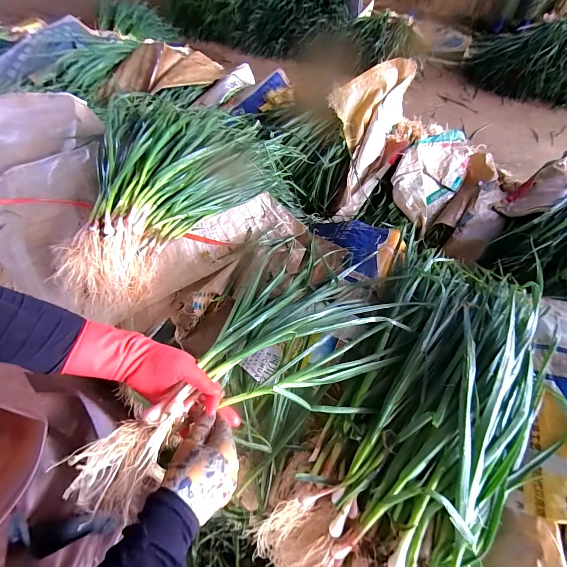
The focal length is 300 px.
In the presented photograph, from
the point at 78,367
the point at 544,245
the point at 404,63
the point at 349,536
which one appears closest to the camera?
the point at 78,367

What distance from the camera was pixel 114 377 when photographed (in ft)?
1.231

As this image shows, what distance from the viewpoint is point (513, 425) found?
1.378 feet

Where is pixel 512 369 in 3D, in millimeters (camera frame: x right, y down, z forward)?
(354, 133, 459)

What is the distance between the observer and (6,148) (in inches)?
36.97

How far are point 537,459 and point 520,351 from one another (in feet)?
0.526

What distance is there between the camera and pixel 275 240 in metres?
0.774

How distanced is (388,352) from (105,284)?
0.579 meters

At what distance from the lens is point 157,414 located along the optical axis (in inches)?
14.06

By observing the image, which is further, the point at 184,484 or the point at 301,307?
the point at 301,307

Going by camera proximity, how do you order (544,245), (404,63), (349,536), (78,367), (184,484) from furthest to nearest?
1. (404,63)
2. (544,245)
3. (349,536)
4. (78,367)
5. (184,484)

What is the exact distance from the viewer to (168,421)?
34.6 cm

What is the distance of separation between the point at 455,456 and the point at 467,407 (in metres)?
0.069

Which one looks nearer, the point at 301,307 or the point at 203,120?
the point at 301,307

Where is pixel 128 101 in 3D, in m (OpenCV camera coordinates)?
(-0.464, -0.544, 0.891)

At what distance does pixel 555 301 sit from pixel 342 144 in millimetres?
762

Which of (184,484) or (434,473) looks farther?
(434,473)

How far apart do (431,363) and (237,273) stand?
0.429 m

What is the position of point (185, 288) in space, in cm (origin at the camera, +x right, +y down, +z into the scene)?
(-22.9, 1.2, 69.5)

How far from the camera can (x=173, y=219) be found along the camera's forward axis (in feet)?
2.311

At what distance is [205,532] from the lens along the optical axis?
0.825 m

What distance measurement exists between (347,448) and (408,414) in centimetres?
11.4

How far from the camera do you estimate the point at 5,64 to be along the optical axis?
1396 millimetres
